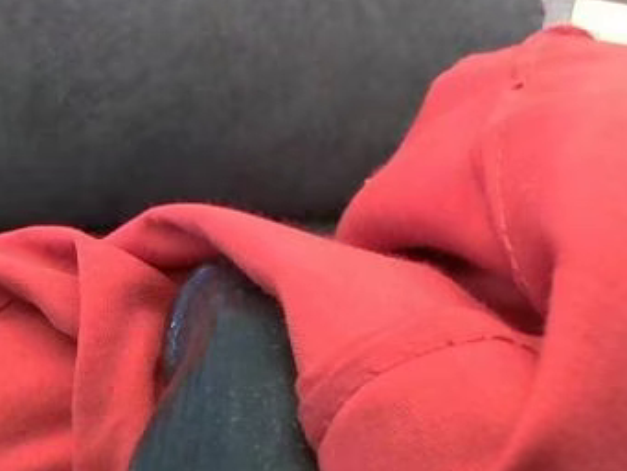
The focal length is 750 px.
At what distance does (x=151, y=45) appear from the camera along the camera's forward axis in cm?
54.7

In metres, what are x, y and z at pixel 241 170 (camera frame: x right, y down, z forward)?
(-0.058, -0.052, 0.592)

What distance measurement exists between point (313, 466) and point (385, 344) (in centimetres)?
1.1

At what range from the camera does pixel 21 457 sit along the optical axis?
0.328ft

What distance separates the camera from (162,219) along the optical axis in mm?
114

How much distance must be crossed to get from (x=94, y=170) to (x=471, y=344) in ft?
1.725

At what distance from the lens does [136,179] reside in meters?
0.566

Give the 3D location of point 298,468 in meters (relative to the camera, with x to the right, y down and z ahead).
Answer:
(-0.001, 0.018, 0.057)

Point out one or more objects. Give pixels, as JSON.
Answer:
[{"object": "red cloth", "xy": [576, 352]}]

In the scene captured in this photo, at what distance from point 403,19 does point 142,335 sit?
555mm

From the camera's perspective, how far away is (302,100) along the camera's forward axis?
23.13 inches

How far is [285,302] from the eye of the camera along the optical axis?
7.1cm

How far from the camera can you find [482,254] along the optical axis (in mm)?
76

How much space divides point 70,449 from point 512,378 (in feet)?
0.214

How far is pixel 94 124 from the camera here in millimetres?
540
